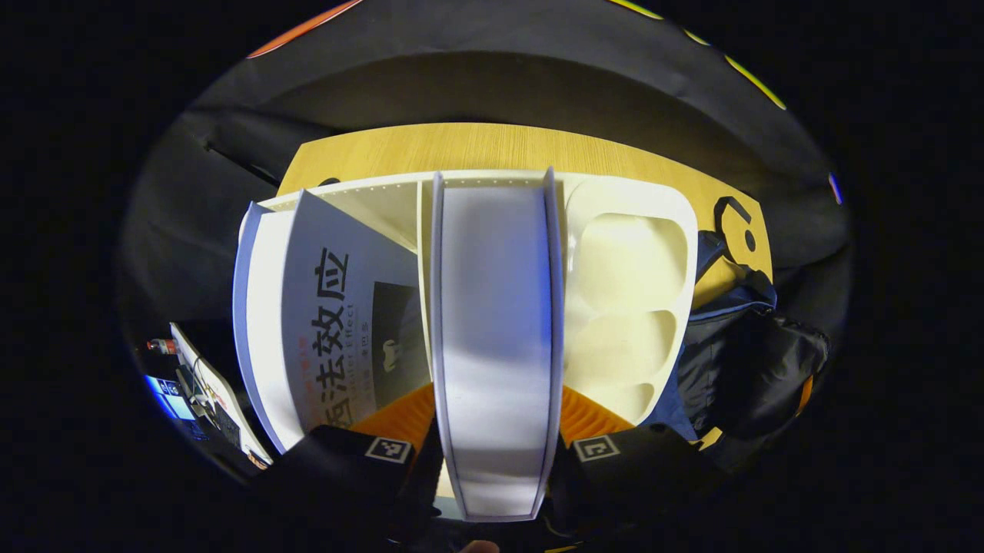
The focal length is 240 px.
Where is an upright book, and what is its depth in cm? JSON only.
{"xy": [496, 338], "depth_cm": 8.2}
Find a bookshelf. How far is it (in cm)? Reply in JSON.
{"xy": [627, 262], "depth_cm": 12.2}
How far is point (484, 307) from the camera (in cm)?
8.4
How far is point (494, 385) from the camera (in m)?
0.080
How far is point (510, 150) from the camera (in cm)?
29.8
